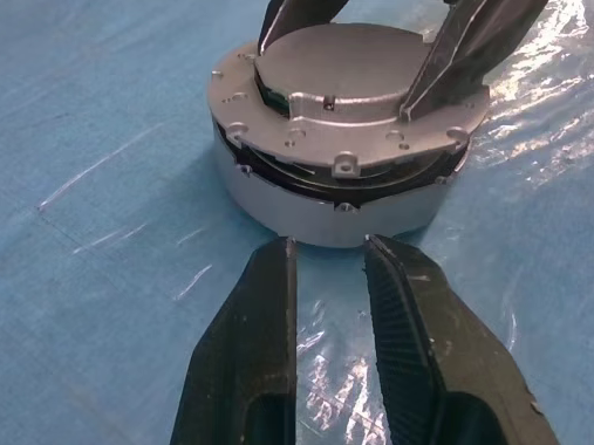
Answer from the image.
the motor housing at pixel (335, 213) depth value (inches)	5.6
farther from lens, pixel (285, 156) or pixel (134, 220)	pixel (134, 220)
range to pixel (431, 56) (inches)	5.3
